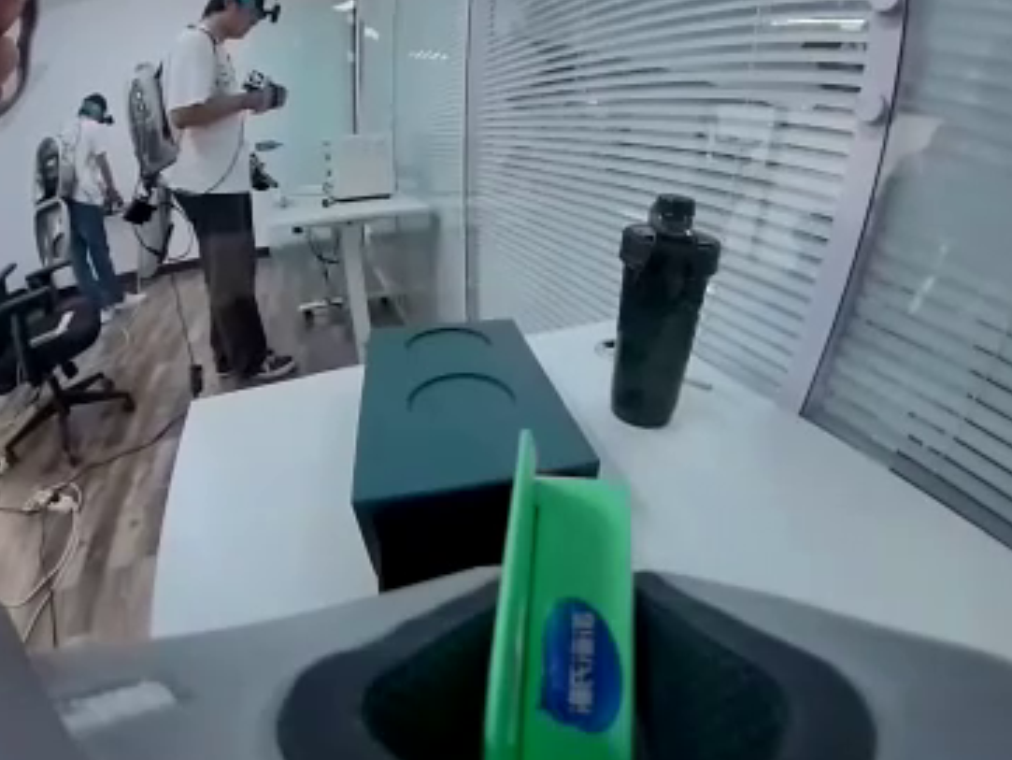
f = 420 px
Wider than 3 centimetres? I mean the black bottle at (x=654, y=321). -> Yes
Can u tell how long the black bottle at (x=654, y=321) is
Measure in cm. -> 21.9 centimetres
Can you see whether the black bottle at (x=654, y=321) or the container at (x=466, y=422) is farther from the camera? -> The black bottle
